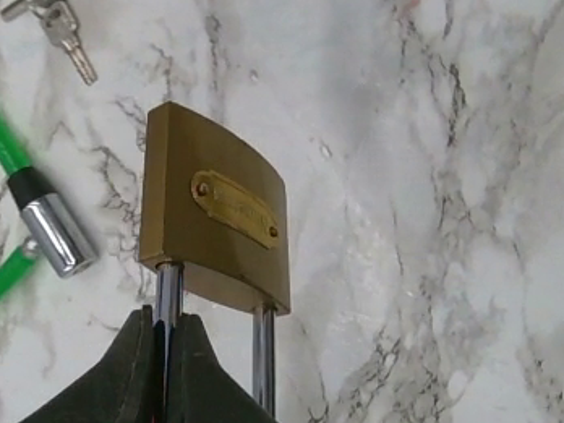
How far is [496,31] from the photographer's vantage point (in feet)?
0.801

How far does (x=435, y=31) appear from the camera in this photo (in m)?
0.250

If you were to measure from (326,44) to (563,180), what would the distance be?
102 mm

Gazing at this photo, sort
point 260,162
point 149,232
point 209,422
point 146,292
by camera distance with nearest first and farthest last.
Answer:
point 209,422 → point 149,232 → point 260,162 → point 146,292

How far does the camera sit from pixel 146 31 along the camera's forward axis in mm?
287

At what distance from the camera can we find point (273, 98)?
274 mm

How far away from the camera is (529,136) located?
248mm

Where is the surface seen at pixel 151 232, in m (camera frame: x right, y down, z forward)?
(-0.032, 0.005, 0.152)

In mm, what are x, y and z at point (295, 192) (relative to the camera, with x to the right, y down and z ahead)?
(5, -8, 279)

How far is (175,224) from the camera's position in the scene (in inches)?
6.06

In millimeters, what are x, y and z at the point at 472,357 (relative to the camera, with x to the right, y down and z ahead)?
(77, 60, 269)

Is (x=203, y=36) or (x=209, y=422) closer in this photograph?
(x=209, y=422)

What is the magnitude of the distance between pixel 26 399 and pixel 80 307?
0.258 feet

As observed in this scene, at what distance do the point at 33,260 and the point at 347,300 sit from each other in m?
0.164

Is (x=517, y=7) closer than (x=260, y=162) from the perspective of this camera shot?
No

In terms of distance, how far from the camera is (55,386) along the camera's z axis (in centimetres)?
34.6

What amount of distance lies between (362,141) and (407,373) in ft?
0.332

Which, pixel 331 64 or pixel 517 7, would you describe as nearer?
pixel 517 7

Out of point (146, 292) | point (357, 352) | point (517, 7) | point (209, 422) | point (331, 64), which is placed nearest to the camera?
point (209, 422)

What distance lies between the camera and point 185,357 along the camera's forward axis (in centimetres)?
10.9

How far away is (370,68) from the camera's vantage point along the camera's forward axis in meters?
0.260

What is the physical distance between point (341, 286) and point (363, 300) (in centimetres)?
1.1

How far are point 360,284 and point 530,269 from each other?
6.6 cm
